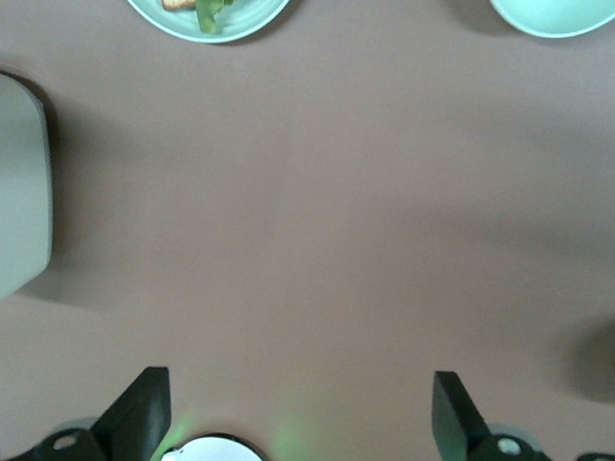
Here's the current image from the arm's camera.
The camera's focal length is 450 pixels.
Question: What depth does the camera see the surface at (58,334) at?
A. 0.371 m
B. 0.637 m
C. 1.094 m
D. 0.216 m
Answer: B

Question: If I'm looking through this camera, how far away is the surface at (174,63)?
A. 0.307 m
B. 1.064 m
C. 0.465 m
D. 0.703 m
Answer: C

Question: Find the depth of the surface at (95,301).
A. 0.604 m
B. 0.368 m
Answer: A

Question: So how far is the surface at (174,63) from the surface at (207,334)?
A. 0.168 m
B. 0.337 m
Answer: B

Question: Work out which of the surface at (589,390) and the surface at (471,9) is closer to the camera.
A. the surface at (589,390)
B. the surface at (471,9)
Answer: B

